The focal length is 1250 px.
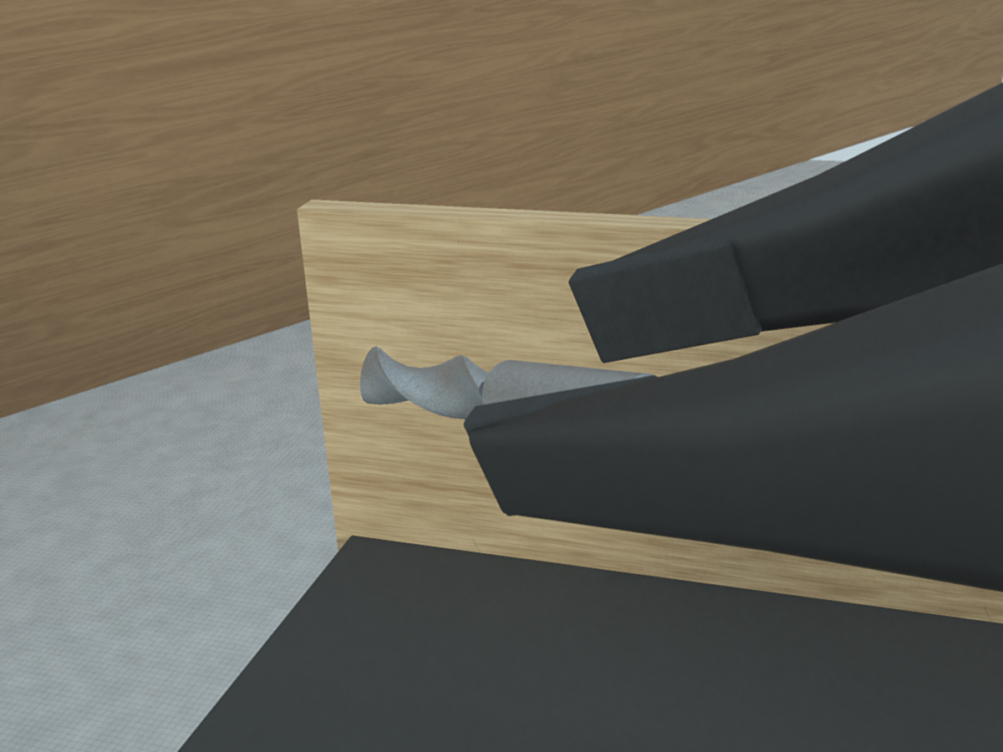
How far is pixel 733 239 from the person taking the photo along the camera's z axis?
0.764 feet

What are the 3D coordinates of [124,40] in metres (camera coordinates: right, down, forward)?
(-0.834, -0.743, 2.764)

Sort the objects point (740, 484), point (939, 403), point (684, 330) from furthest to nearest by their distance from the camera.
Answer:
point (684, 330) > point (740, 484) > point (939, 403)

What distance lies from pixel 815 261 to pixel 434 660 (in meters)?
0.531

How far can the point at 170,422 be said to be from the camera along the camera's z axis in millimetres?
2767

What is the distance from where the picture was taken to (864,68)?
179.66 inches

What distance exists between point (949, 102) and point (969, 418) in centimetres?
527.1

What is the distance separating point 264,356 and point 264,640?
47.00 inches

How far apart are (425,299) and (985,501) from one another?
0.614 metres

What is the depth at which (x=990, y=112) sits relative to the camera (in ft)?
0.686

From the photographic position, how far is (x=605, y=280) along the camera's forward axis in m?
0.245

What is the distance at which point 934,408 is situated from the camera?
0.489 ft

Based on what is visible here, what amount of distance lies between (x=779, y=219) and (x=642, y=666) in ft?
1.679

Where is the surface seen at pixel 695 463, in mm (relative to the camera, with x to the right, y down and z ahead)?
(27, 12, 176)

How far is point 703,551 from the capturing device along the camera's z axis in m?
0.765

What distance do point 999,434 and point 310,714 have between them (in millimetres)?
584

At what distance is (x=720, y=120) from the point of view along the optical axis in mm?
4133

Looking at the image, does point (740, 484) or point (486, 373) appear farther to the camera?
point (486, 373)

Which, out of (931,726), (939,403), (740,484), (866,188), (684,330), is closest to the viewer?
(939,403)

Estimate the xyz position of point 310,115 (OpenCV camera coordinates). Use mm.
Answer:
(-478, -651, 3123)

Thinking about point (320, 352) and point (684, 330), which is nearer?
point (684, 330)

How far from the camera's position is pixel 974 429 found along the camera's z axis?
0.484ft

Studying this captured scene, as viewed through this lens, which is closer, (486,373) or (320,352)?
(486,373)
